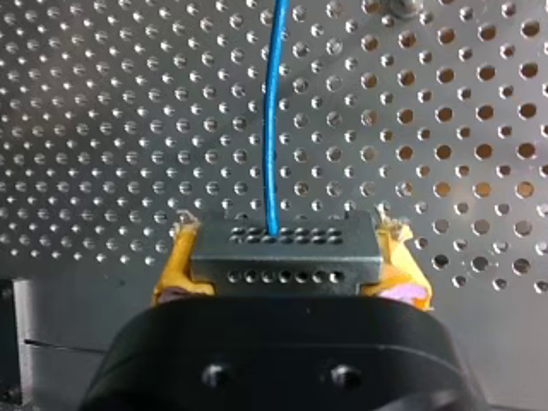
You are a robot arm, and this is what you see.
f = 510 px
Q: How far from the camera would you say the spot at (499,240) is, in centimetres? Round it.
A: 29 centimetres.
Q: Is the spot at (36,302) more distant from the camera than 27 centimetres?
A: Yes.
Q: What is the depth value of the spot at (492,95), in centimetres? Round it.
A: 28 centimetres.
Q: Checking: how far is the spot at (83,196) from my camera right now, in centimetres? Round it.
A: 40 centimetres.
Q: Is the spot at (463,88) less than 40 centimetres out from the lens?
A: Yes.
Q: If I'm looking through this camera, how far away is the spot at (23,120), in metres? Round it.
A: 0.41 metres.
